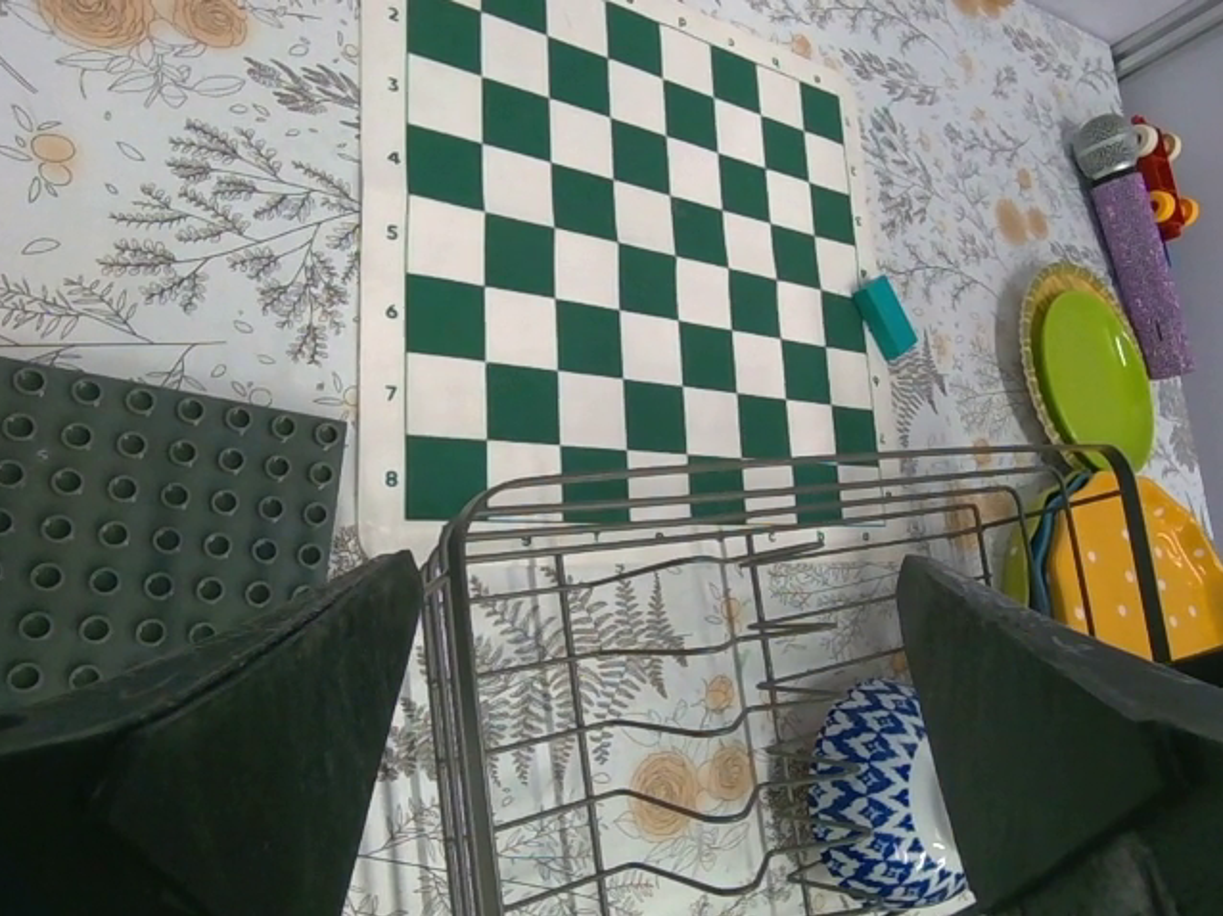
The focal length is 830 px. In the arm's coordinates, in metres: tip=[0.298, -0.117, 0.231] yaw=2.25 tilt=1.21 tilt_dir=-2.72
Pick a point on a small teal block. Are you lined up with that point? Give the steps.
Small teal block: at (876, 301)
Where the gripper would land, going straight down: (348, 631)
Gap right in the image ≈ 0.300 m
Gap up in the image ≈ 0.215 m
Image right, in the arm's axes = (cos(yaw), sin(yaw)) = (cos(2.25), sin(2.25)) = (-0.628, 0.778)
Image up, in the arm's axes = (-sin(yaw), cos(yaw)) = (-0.778, -0.628)
Move = gap right × image right + gap up × image up = 0.300 × (-0.628, 0.778) + 0.215 × (-0.778, -0.628) = (-0.356, 0.098) m
New position = tip + move = (0.298, -0.117) + (-0.356, 0.098) = (-0.058, -0.019) m
Distance to move = √((-0.356)² + 0.098²) = 0.369 m
Lined up (within 0.02 m)? 0.369 ≥ 0.02, so no
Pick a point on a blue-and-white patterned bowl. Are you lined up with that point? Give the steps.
Blue-and-white patterned bowl: at (899, 867)
Where the gripper would land, going straight down: (348, 631)
Gap right in the image ≈ 0.244 m
Gap up in the image ≈ -0.103 m
Image right, in the arm's axes = (cos(yaw), sin(yaw)) = (cos(2.25), sin(2.25)) = (-0.628, 0.778)
Image up, in the arm's axes = (-sin(yaw), cos(yaw)) = (-0.778, -0.628)
Move = gap right × image right + gap up × image up = 0.244 × (-0.628, 0.778) + (-0.103) × (-0.778, -0.628) = (-0.073, 0.255) m
New position = tip + move = (0.298, -0.117) + (-0.073, 0.255) = (0.225, 0.138) m
Distance to move = √((-0.073)² + 0.255²) = 0.265 m
Lined up (within 0.02 m)? 0.265 ≥ 0.02, so no
